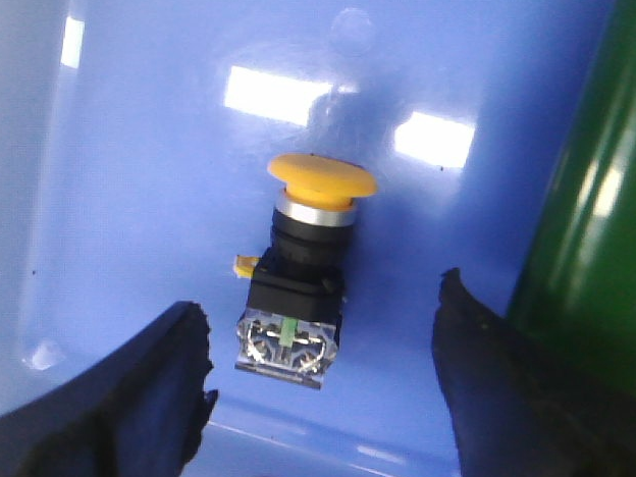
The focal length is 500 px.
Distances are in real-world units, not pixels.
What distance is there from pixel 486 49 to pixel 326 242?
3.53 inches

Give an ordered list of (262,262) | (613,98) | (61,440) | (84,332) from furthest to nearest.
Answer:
(84,332) > (262,262) > (613,98) > (61,440)

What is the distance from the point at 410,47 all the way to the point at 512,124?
0.047 m

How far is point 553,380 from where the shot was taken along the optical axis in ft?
0.264

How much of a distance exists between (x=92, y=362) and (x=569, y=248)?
19.7cm

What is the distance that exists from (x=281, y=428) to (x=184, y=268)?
82mm

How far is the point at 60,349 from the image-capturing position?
226 millimetres

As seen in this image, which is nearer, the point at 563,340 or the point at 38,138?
the point at 563,340

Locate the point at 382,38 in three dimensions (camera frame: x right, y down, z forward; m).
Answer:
(0.024, -0.073, 0.181)

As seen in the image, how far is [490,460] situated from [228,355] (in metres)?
0.143

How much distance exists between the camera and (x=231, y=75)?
189 mm

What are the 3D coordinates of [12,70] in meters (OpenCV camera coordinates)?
(-0.110, -0.061, 0.180)

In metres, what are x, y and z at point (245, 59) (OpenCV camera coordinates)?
(-0.028, -0.068, 0.188)

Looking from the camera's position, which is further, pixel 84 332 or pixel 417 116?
pixel 84 332

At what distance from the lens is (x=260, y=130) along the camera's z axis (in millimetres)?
193

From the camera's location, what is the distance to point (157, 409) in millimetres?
94

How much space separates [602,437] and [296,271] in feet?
0.393

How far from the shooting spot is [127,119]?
19.7cm

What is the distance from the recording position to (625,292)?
0.127 metres

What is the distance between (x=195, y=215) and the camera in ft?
0.668

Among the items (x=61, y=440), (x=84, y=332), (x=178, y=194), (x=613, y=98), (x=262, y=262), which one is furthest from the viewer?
(x=84, y=332)

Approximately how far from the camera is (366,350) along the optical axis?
0.689 feet
